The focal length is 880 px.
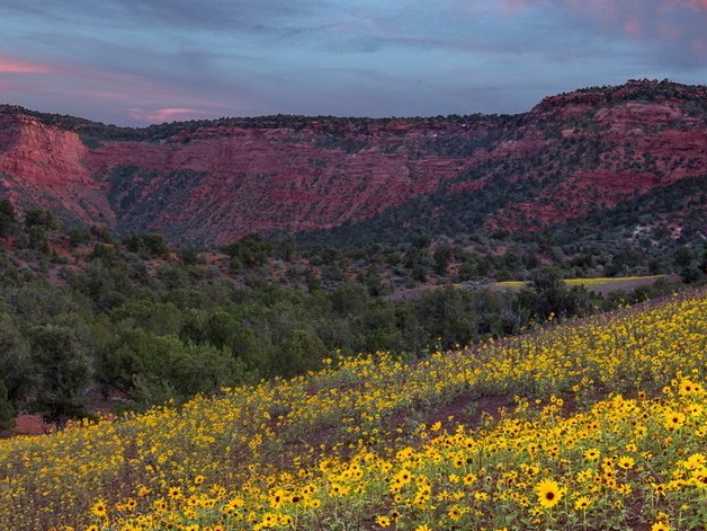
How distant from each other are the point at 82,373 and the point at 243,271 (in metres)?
26.9

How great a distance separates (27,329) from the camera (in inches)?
1494

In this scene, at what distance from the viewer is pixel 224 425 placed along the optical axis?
16770 millimetres

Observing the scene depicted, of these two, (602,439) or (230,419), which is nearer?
(602,439)

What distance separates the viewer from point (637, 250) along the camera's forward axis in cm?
5865

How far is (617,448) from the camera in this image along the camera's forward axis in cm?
752

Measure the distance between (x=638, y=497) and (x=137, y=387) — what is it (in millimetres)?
24319

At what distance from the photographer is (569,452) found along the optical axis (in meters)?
7.82

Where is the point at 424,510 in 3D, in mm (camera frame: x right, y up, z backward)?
(613, -2070, -7182)

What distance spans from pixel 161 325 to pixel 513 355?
28822 mm

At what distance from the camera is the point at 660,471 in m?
6.75

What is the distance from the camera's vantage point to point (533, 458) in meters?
7.85

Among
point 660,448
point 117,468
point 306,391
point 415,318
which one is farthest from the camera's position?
point 415,318

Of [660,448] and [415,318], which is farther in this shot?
[415,318]

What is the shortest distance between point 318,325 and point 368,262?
82.1ft

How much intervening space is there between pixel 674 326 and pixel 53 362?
27.7 meters

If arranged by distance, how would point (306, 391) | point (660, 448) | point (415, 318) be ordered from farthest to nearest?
point (415, 318) > point (306, 391) > point (660, 448)

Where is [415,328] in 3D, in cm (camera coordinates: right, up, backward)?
(281, -284, -3781)

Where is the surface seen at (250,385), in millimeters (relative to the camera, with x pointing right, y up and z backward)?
(-3002, -3682, -26574)

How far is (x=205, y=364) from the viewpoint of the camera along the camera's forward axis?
2966cm

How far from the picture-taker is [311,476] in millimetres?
10298

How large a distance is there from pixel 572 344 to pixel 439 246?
56.7 m

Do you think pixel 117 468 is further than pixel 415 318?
No
